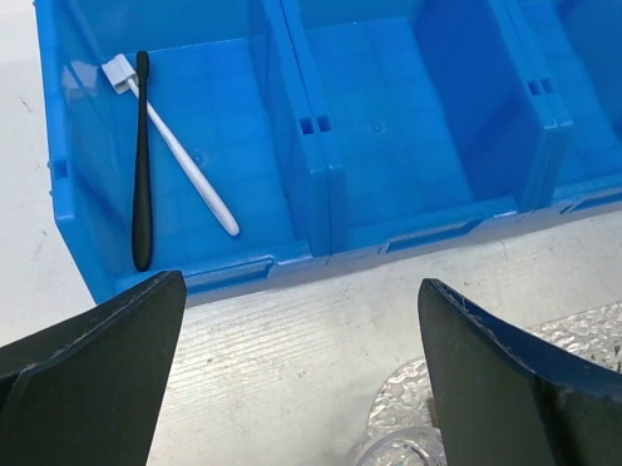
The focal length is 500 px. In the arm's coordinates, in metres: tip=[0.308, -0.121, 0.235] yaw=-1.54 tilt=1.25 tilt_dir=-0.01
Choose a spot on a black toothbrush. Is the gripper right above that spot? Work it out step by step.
Black toothbrush: at (142, 160)
Where the gripper would land: (279, 362)
Error right in the picture ≈ -0.113 m
Error up in the picture ≈ 0.150 m
Picture right, in the arm's axes = (cos(yaw), sin(yaw)) = (cos(-1.54), sin(-1.54)) = (0.031, -1.000)
Picture up, in the arm's axes = (-sin(yaw), cos(yaw)) = (1.000, 0.031)
Move = error right * picture right + error up * picture up = -0.113 * (0.031, -1.000) + 0.150 * (1.000, 0.031) = (0.146, 0.118) m
New position = tip + move = (0.308, -0.121) + (0.146, 0.118) = (0.454, -0.003) m
Distance to move = sqrt(0.146^2 + 0.118^2) = 0.188 m
Lined up (within 0.02 m)? 0.188 >= 0.02, so no
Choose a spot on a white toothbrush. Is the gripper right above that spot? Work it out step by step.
White toothbrush: at (178, 148)
Where the gripper would land: (279, 362)
Error right in the picture ≈ -0.085 m
Error up in the picture ≈ 0.160 m
Picture right, in the arm's axes = (cos(yaw), sin(yaw)) = (cos(-1.54), sin(-1.54)) = (0.031, -1.000)
Picture up, in the arm's axes = (-sin(yaw), cos(yaw)) = (1.000, 0.031)
Move = error right * picture right + error up * picture up = -0.085 * (0.031, -1.000) + 0.160 * (1.000, 0.031) = (0.157, 0.090) m
New position = tip + move = (0.308, -0.121) + (0.157, 0.090) = (0.465, -0.031) m
Distance to move = sqrt(0.157^2 + 0.090^2) = 0.181 m
Lined up (within 0.02 m)? 0.181 >= 0.02, so no
